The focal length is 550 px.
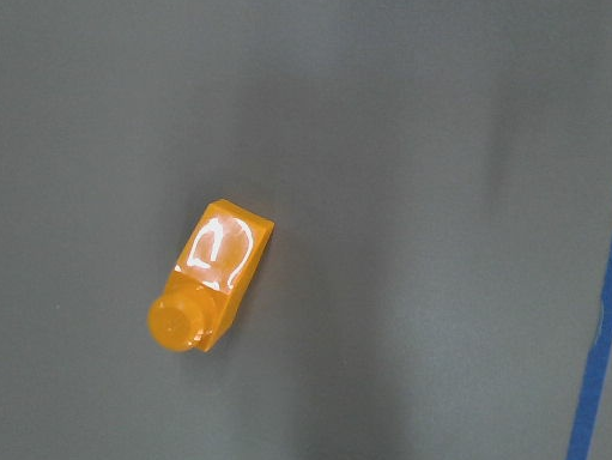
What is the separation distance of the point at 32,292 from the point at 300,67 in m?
0.196

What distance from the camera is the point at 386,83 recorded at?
26.5cm

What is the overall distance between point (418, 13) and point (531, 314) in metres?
0.156

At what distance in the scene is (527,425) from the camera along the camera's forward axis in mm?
283

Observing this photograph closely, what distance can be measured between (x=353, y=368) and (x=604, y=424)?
128mm

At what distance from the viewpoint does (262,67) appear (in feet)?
0.898

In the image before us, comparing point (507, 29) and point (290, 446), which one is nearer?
point (507, 29)

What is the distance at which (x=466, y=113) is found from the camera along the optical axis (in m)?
0.261

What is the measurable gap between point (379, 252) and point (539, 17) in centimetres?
13.3

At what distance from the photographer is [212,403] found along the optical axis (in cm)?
31.0

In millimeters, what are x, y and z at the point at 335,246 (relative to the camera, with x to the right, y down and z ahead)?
(15, 8, 283)

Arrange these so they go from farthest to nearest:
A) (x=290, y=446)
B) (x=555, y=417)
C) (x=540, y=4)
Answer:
(x=290, y=446), (x=555, y=417), (x=540, y=4)

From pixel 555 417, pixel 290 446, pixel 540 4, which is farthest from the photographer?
pixel 290 446

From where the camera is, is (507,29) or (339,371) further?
(339,371)

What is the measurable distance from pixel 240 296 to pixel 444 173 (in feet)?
0.392

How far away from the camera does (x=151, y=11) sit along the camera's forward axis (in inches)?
10.96

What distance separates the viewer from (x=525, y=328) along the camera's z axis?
0.274 metres

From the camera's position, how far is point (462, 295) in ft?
0.908

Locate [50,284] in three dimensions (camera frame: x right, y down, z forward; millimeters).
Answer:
(-143, 30, 314)

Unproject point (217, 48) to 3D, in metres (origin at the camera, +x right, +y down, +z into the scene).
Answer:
(-0.044, -0.091, 0.276)

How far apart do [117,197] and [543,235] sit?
21.9 centimetres

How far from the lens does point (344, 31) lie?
264 mm

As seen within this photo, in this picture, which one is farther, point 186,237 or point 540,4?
point 186,237
